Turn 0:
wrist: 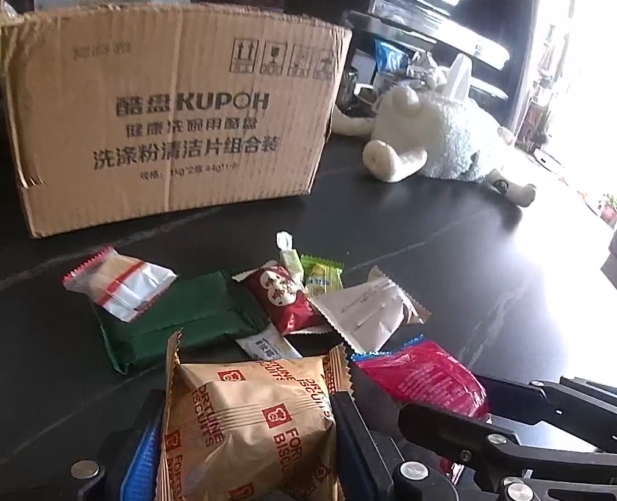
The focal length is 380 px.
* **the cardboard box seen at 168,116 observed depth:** 8.5 in
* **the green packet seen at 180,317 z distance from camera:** 7.5 in
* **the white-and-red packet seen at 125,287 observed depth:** 7.5 in
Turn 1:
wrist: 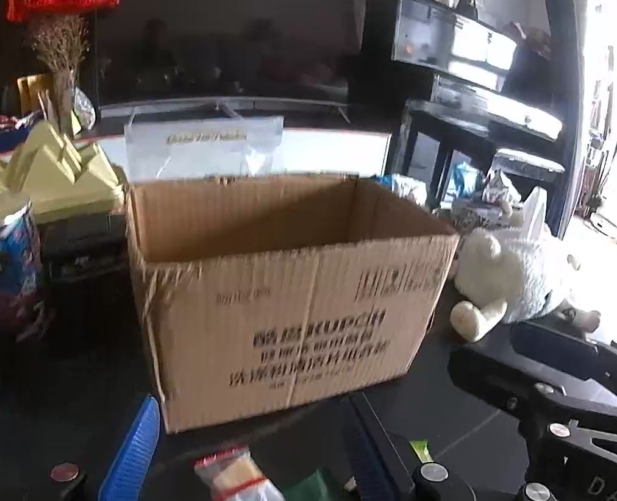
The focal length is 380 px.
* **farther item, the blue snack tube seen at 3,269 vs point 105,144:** point 105,144
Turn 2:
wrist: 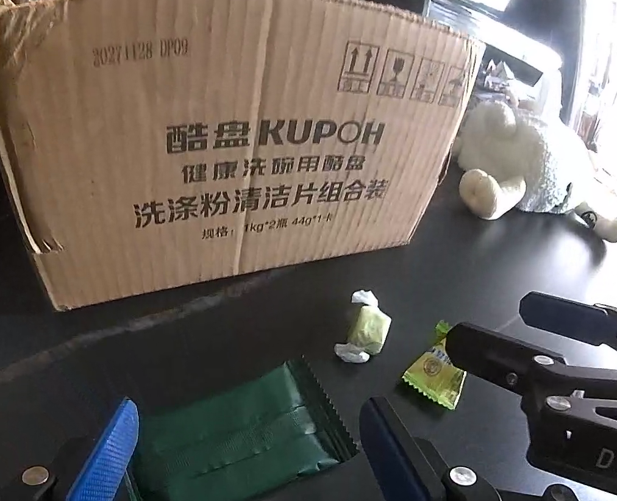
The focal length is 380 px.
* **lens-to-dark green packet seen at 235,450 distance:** 5.0 in
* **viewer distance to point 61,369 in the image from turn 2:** 5.7 in
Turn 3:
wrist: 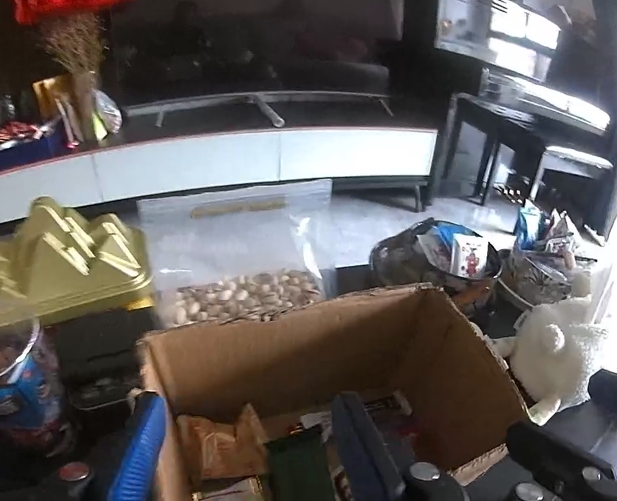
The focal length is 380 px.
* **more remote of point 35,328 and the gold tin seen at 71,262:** the gold tin seen at 71,262
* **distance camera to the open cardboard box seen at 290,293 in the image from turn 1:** 8.9 in
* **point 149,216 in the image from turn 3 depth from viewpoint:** 13.9 in
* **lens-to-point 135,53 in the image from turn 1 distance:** 50.3 in
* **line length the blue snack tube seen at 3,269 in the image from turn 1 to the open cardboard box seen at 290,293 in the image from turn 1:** 10.1 in
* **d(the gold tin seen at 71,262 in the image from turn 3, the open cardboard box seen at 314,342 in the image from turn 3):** 9.8 in
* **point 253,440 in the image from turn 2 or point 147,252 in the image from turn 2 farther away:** point 147,252 in the image from turn 2
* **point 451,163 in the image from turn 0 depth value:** 17.9 in
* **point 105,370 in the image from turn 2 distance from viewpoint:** 5.9 in
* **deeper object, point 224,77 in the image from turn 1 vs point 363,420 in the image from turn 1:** point 224,77 in the image from turn 1
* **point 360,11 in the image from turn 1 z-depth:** 60.5 in
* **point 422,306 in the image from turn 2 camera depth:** 8.9 in
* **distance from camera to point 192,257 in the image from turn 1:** 13.4 in
